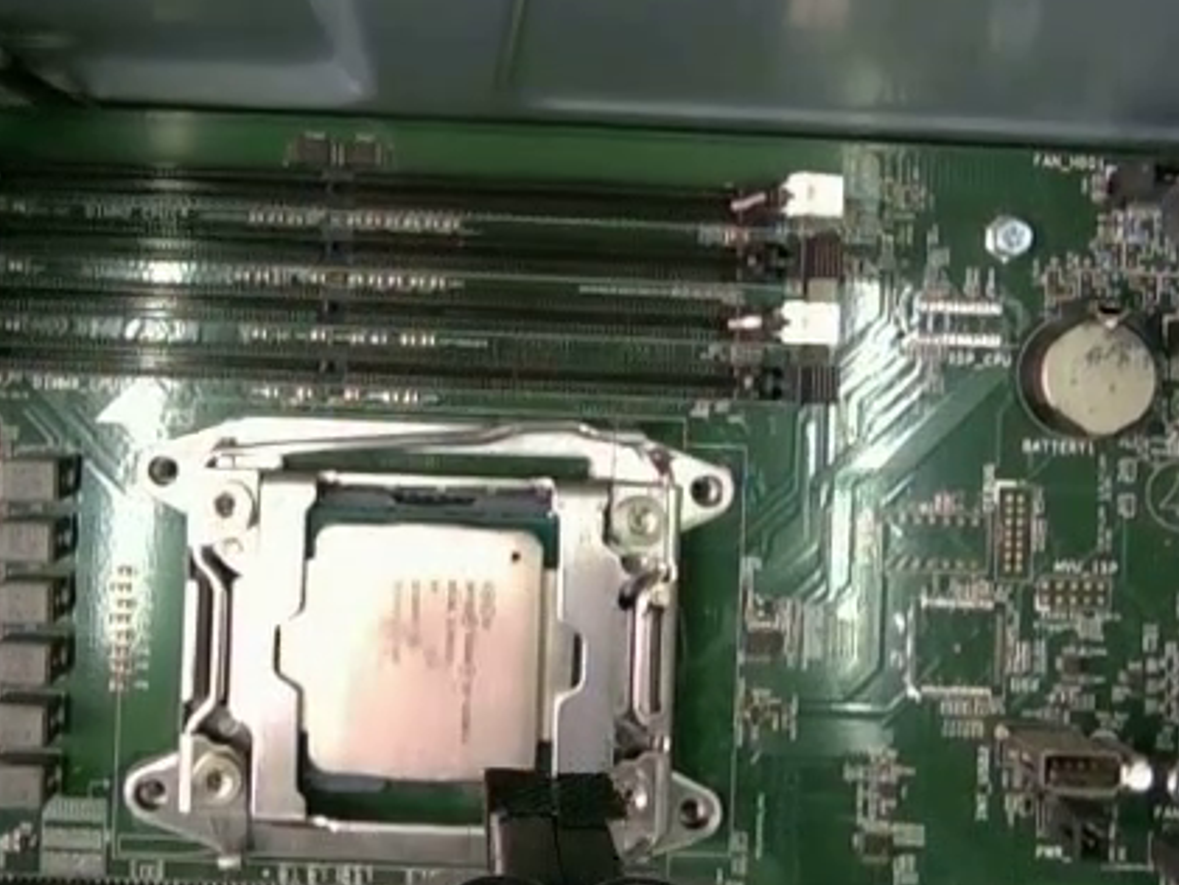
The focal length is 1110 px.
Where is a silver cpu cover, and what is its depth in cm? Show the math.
Position in the image: (415, 614)
Opposite edges: (187, 630), (674, 651)
Span in the image = √((674 - 187)² + (651 - 630)²) = 487 px
Physical span ≈ 8.2 cm
Depth = focal length × physical span / span in the image = 1110 × 8.2 / 487 = 18.7 cm
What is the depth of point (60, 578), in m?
0.190
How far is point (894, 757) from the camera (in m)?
0.193
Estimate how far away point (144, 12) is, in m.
0.159
